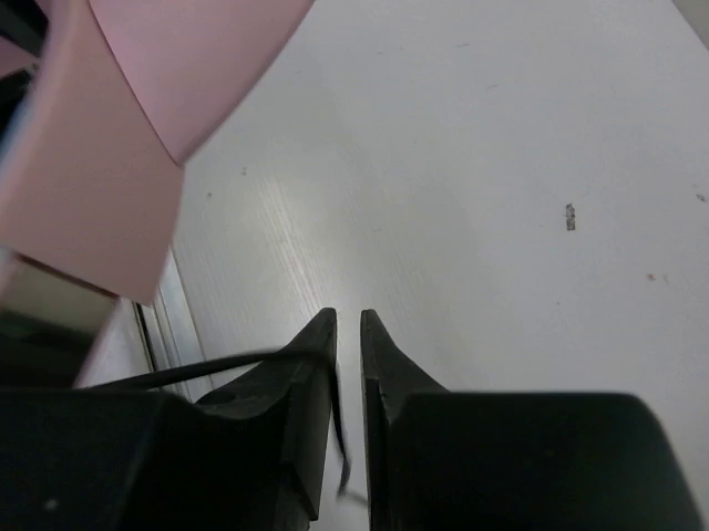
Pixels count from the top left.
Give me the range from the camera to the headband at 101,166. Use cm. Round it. 7 cm.
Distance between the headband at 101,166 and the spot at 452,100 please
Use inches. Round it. 18 in.
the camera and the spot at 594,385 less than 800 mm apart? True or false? True.
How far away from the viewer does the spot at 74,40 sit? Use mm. 73 mm.
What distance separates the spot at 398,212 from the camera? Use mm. 431 mm.
